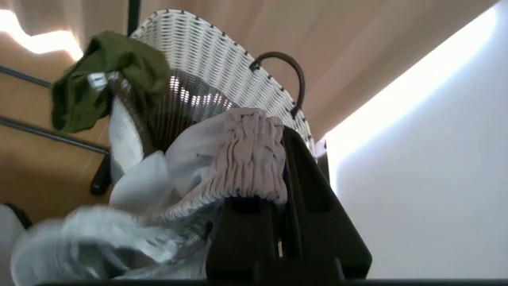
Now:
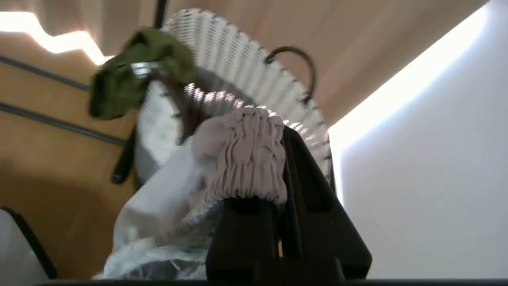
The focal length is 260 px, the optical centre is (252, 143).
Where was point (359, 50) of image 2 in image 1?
[356, 53]
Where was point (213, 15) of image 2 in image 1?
[195, 16]
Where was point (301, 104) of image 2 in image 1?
[289, 114]
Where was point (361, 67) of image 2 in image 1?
[359, 71]
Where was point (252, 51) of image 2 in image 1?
[238, 56]
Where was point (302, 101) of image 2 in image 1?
[290, 111]
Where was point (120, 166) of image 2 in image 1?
[99, 176]
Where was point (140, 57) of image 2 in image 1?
[99, 66]
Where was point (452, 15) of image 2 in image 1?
[456, 18]
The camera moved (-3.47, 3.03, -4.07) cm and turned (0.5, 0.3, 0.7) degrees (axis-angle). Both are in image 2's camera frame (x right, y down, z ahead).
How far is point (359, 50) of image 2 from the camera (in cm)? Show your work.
In image 1: (356, 53)
Lens distortion: small
With the camera's turn undone = (356, 53) rotated by (-0.5, -0.3, -0.7) degrees = (353, 54)
Disparity in x = 353 - 359 = -6 px, too small to triangulate
Depth by eye: about 88.6 cm
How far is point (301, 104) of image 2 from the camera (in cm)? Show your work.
In image 1: (289, 114)
Lens distortion: small
With the camera's turn undone = (289, 114) rotated by (-0.5, -0.3, -0.7) degrees = (287, 116)
Disparity in x = 287 - 301 = -14 px
Pixels from centre = 287 - 252 = 35 px
Depth = (focal length * move right - pixels from centre * move ahead) / disparity = (260 * (-3.47) - 35 * (-4.07)) / (-14) = (-902.2 - (-142.45)) / (-14) = -759.75 / (-14) = 54.3 cm
